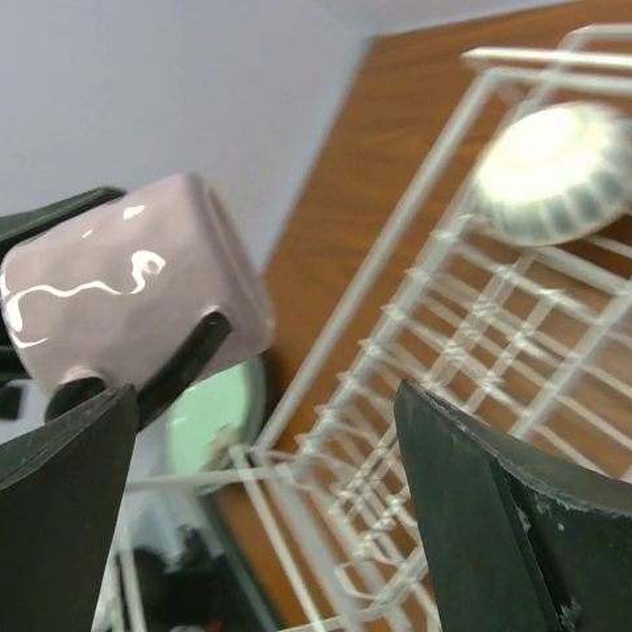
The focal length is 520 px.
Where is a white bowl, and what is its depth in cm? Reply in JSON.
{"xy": [562, 174], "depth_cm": 33.9}
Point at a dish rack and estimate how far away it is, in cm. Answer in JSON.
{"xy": [553, 342], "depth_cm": 40.8}
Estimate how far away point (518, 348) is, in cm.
43.2
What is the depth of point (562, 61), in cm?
39.9
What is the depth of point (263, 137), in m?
0.785
